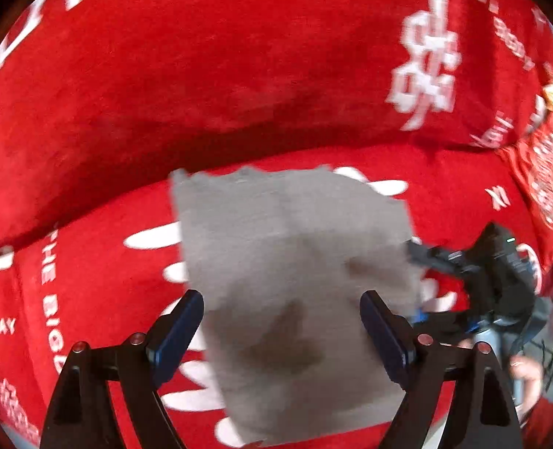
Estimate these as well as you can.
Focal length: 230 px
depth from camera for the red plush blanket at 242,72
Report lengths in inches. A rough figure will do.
Approximately 6 inches.
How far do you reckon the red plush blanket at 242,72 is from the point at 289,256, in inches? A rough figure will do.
Close to 7 inches.
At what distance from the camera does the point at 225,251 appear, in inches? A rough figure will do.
I'd say 9 inches.
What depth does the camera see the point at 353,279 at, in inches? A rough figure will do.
Around 9 inches.
